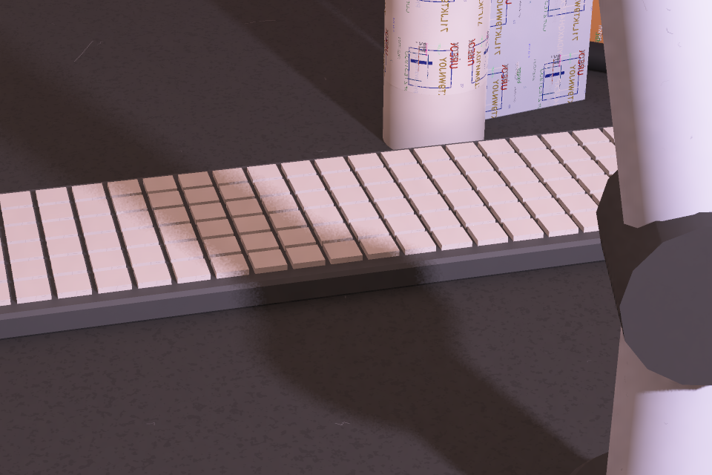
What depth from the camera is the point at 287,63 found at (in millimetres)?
1061

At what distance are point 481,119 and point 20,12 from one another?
376mm

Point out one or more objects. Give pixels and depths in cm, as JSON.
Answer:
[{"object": "keyboard", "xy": [298, 230], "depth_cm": 82.2}]

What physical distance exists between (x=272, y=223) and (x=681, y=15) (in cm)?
37.9

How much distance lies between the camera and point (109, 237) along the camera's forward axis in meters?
0.814

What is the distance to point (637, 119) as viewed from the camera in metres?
0.509

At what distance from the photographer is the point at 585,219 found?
835 mm

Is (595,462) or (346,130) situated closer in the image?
(595,462)

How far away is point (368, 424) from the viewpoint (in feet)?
2.304

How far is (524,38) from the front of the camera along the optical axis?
97.0 cm

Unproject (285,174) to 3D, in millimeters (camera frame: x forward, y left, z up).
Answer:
(880, 38, 34)

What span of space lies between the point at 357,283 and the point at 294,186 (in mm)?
92

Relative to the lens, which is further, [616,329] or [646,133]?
[616,329]

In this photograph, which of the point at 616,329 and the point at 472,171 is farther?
the point at 472,171

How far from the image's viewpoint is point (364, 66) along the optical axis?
105.8cm

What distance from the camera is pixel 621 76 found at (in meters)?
0.506

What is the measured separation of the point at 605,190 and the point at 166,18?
2.016 feet

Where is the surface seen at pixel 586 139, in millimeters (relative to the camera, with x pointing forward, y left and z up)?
(920, -130, 55)
